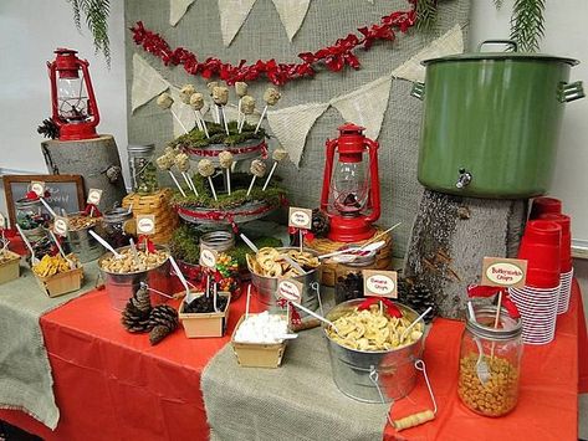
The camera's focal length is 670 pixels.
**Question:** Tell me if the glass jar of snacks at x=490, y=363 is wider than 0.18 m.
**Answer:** no

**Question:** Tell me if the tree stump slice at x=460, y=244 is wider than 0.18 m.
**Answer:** yes

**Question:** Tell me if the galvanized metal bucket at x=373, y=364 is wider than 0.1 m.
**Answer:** yes

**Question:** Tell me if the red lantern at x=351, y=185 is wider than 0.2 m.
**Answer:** no

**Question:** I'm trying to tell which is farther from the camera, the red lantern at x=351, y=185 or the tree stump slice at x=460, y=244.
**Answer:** Farther: the red lantern

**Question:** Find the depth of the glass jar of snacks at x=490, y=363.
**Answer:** I'd say 1.07 m.

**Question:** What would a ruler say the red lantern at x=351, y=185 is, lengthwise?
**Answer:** That's around 0.27 m.

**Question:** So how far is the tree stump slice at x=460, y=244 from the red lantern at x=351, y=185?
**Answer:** approx 0.36 m

